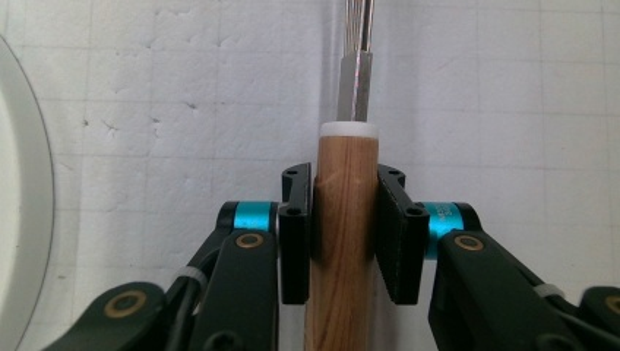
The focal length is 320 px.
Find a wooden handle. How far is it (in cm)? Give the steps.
Position in the image: (338, 310)
Edges: (315, 242), (372, 246)
Size in the image = sqrt((372 - 315)**2 + (246 - 242)**2) = 57 px
Real size ~ 1.5 cm
Distance = focal length * real size / size in the image = 320 * 1.5 / 57 = 8.4 cm
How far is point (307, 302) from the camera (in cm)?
8.6
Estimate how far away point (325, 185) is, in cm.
8.5
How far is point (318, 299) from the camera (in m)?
0.082
